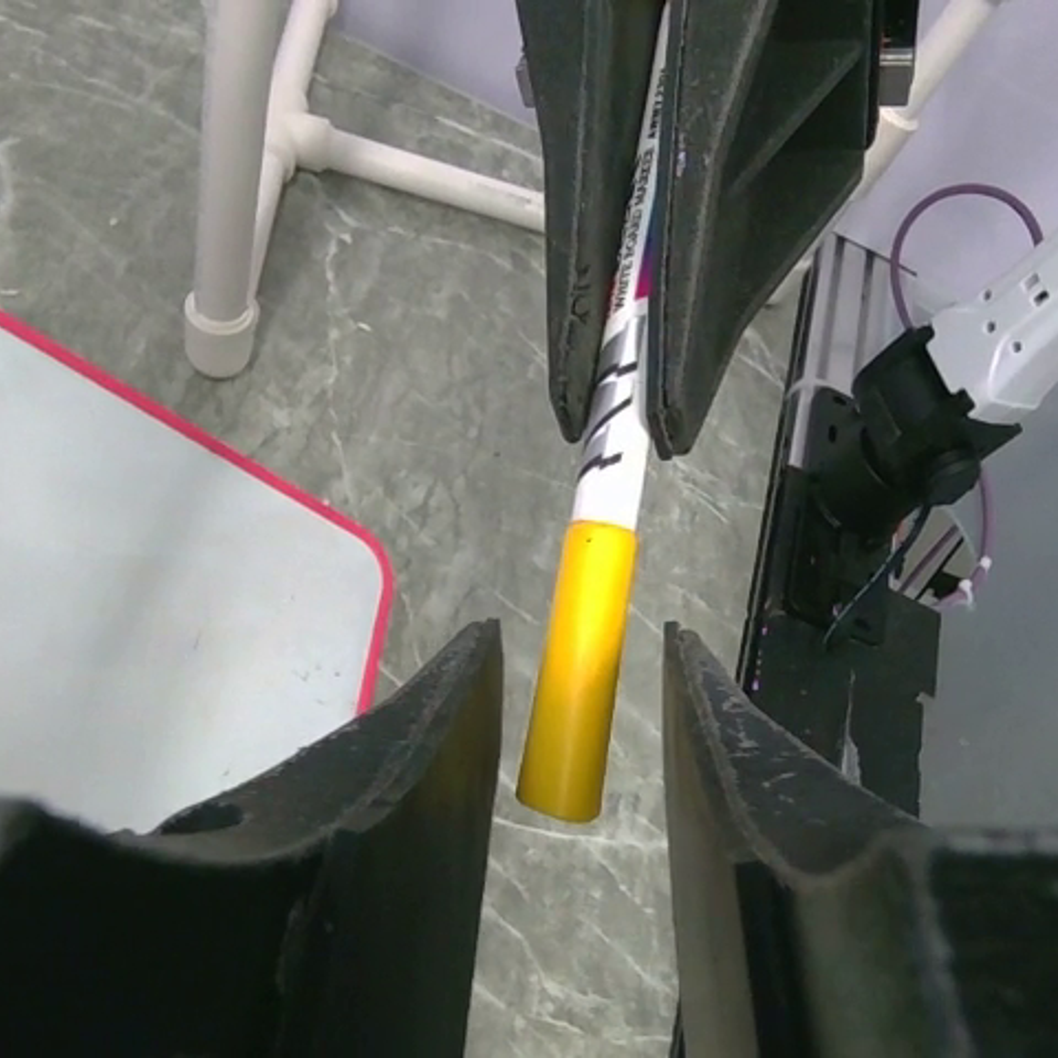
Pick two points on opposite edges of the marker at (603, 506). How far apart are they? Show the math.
Real span ≈ 9.9 cm
Edges: (555, 816), (659, 157)
Span in pixels = sqrt((659 - 555)^2 + (816 - 157)^2) = 667 px
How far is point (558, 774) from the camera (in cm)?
12.7
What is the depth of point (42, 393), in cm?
35.8
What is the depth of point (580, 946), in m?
0.448
